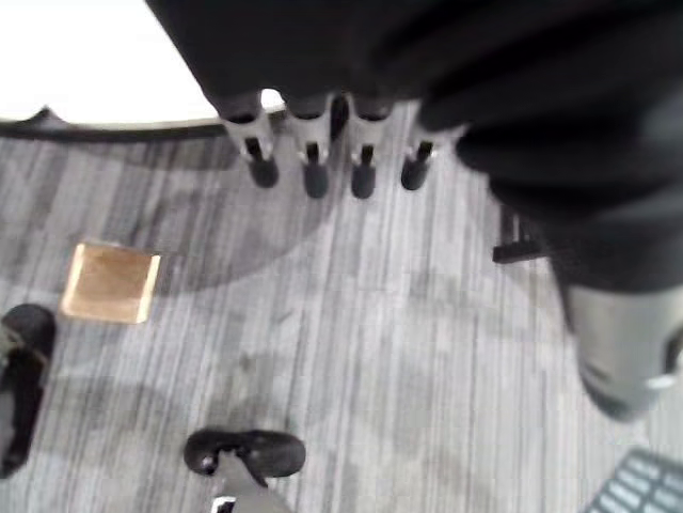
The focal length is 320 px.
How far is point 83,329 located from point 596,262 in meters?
0.654

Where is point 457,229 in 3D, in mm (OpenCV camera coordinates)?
(252, -88, 762)

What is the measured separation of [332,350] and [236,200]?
333 millimetres

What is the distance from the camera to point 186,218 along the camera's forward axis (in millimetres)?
567

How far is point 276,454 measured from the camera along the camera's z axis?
51.9cm

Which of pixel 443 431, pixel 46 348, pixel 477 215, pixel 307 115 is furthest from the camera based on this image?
pixel 477 215

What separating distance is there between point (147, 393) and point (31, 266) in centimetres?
26.5

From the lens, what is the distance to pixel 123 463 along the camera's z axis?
50.6cm

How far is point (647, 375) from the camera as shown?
0.286 ft

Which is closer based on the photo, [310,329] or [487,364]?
[310,329]

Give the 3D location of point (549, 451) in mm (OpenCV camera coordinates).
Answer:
(463, 431, 754)

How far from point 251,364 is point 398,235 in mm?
391

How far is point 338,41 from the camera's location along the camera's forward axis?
76mm

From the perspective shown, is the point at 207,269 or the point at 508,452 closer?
the point at 207,269

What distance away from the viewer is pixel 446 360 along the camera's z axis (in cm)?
69.7

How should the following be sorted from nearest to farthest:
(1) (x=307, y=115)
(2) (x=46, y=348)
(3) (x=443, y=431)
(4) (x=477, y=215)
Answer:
(1) (x=307, y=115), (2) (x=46, y=348), (3) (x=443, y=431), (4) (x=477, y=215)

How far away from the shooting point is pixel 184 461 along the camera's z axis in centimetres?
52.5

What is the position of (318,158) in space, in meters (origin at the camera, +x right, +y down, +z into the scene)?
(-0.017, -0.059, 0.176)

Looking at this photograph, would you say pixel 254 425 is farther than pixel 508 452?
No

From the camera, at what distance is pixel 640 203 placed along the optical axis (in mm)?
70

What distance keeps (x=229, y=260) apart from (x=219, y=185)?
0.139m

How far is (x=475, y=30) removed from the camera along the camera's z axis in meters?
0.061

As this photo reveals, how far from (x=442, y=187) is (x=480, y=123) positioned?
730 millimetres
